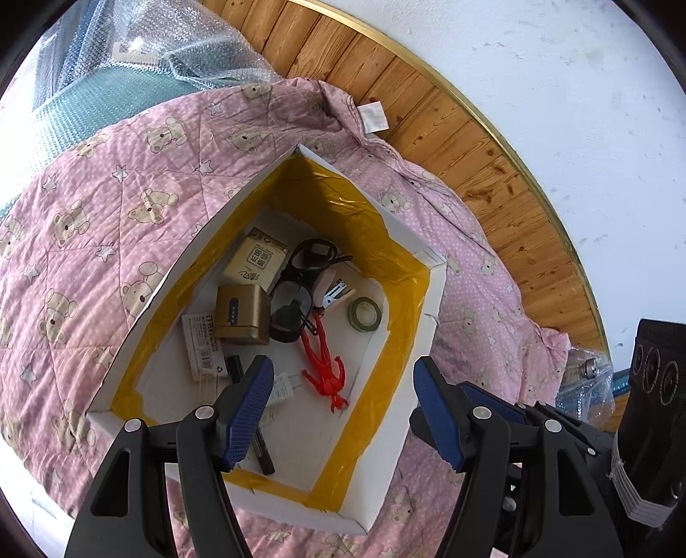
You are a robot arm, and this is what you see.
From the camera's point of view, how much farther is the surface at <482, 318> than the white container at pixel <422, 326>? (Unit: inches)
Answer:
About 9.5 inches.
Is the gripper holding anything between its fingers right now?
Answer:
No, the fingers are open and not gripping anything.
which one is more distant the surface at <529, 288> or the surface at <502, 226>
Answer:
The surface at <529, 288>.
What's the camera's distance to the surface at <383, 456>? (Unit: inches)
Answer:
About 7.6 inches.
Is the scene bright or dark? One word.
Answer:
Bright
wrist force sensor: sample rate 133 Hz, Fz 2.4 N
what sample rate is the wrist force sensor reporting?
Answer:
133 Hz
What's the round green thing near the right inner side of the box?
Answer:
A roll of green tape
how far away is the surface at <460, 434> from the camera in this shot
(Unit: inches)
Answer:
About 2.6 inches.
